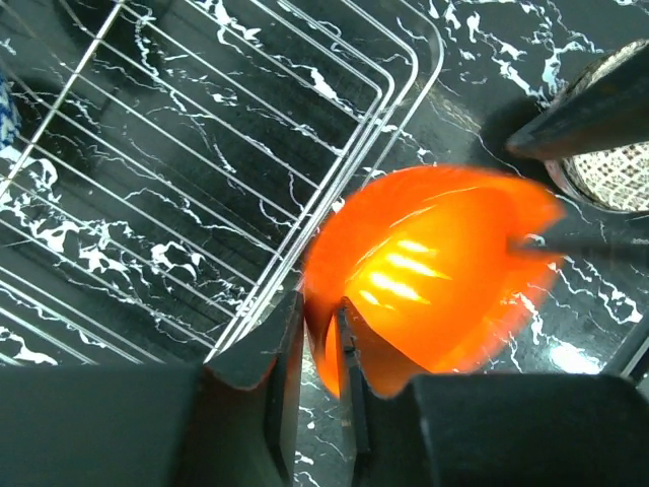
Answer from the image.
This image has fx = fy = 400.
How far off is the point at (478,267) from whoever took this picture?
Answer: Relative to the camera, the point at (478,267) sits at a depth of 0.176m.
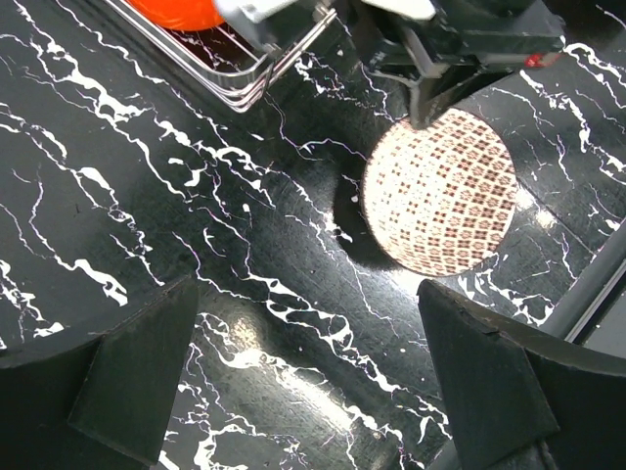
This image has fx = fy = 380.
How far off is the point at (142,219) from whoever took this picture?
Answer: Relative to the camera, the point at (142,219) sits at a depth of 0.305m.
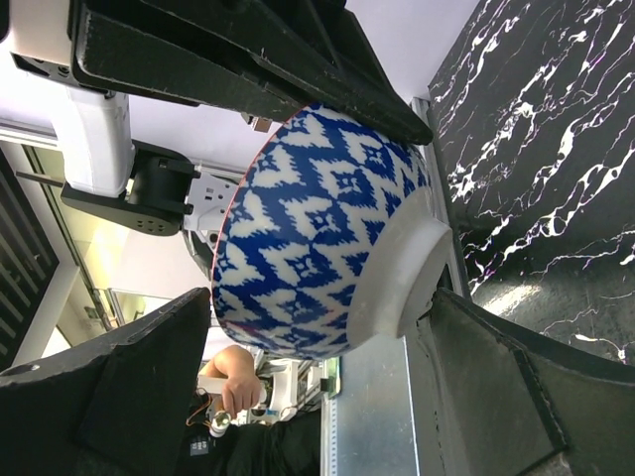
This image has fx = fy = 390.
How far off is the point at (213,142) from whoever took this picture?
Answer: Relative to the camera, the point at (213,142) sits at a depth of 0.811m.
